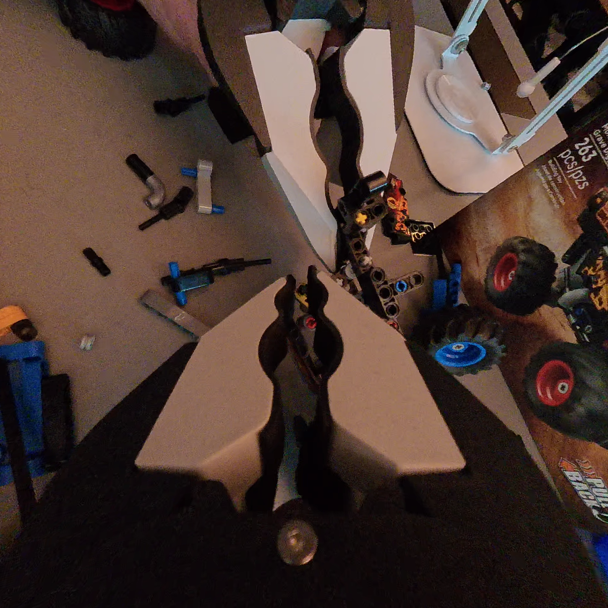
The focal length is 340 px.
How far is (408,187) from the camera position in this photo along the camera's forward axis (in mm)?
307

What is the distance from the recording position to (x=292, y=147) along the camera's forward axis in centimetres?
14.2

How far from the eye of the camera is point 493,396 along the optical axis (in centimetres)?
26.8

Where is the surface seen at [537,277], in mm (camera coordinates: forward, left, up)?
(240, -164, 19)

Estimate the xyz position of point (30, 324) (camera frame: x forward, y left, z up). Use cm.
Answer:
(15.0, 12.2, -0.9)

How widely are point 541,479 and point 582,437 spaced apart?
0.795ft

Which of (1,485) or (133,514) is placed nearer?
(133,514)

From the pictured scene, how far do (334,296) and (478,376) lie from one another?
0.683 feet

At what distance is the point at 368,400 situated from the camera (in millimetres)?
77

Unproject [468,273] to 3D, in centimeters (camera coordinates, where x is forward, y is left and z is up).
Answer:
(28.3, -13.7, 2.5)

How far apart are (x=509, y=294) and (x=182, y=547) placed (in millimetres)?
277

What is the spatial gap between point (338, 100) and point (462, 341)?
0.15 m

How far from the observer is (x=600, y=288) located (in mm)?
211

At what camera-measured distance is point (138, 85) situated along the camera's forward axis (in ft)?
0.72

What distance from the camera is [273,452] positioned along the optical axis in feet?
0.25

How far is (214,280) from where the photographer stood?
0.655 feet

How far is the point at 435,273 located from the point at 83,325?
0.831 ft

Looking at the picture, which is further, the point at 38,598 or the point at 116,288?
the point at 116,288

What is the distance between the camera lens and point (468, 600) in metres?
0.04

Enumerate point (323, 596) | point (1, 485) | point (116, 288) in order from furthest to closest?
point (116, 288), point (1, 485), point (323, 596)

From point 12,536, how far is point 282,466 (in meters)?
0.12

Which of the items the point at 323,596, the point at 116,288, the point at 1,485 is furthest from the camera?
the point at 116,288
